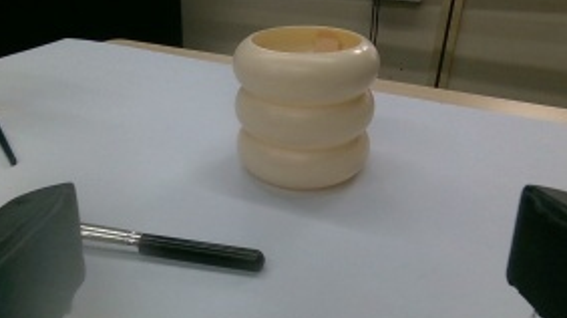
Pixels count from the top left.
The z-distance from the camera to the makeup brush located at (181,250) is 252 mm.
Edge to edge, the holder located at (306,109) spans 95 mm.
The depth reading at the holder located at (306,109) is 286 mm.
